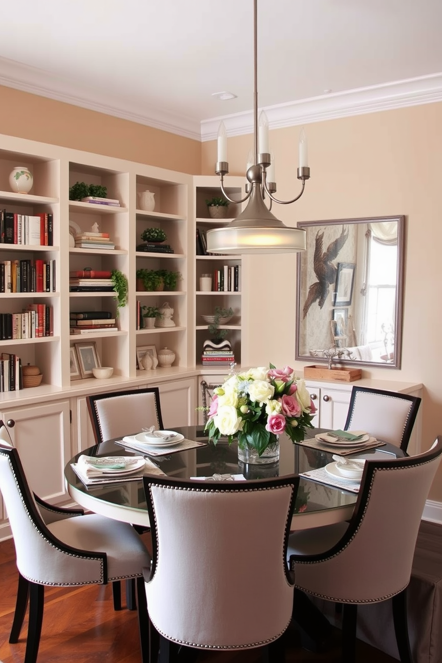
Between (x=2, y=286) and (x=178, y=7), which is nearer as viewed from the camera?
(x=178, y=7)

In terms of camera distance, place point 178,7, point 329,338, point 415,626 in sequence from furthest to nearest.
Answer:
1. point 329,338
2. point 178,7
3. point 415,626

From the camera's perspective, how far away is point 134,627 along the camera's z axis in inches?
105

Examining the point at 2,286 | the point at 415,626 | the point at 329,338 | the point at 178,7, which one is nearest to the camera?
the point at 415,626

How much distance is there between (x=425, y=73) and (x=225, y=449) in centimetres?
271

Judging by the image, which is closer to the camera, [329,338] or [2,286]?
[2,286]

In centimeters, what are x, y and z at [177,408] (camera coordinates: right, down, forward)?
(-33, 58, 453)

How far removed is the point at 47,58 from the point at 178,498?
293 centimetres

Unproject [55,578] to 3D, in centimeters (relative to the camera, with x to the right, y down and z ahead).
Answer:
(-62, 92, 224)

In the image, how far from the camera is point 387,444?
2.89 m

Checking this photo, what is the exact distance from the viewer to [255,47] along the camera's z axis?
8.21ft

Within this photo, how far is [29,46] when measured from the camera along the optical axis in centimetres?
341

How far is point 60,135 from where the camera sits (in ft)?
13.4

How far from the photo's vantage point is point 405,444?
3.12 metres

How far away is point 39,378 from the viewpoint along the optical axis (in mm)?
3943

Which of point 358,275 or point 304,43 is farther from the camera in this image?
point 358,275

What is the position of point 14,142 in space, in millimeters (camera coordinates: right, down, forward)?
(-1231, -1124, 3576)

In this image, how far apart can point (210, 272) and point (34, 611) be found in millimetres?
3329

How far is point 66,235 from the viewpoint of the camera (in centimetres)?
386

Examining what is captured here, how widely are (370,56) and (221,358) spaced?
242 centimetres

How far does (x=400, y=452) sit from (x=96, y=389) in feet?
6.60

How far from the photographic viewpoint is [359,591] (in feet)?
7.07

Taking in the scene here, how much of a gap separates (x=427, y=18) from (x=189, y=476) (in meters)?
2.51
